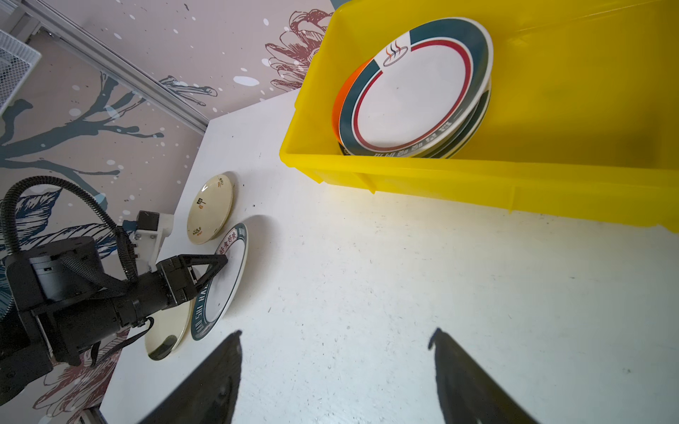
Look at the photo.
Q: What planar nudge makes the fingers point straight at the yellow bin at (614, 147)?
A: 0.247m to the right, then 0.038m up
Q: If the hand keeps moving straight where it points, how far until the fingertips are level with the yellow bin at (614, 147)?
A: about 0.154m
